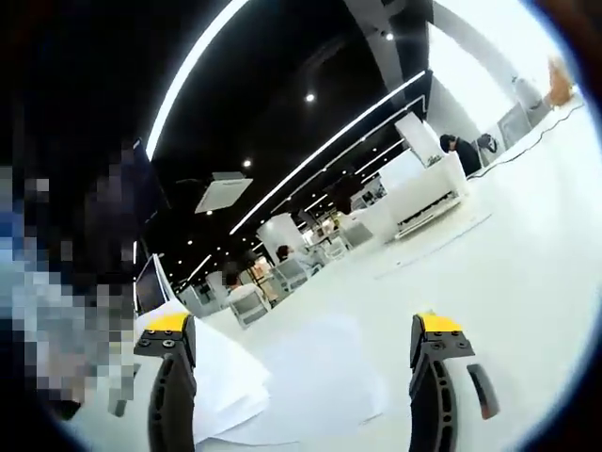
i need the depth for the point at column 360, row 117

around 3.51 m

The point at column 218, row 107 vs the point at column 392, row 334, which is nearer the lens?

the point at column 392, row 334

In the actual world, the point at column 419, row 169 is how far from the point at column 203, row 117?

around 2.47 m

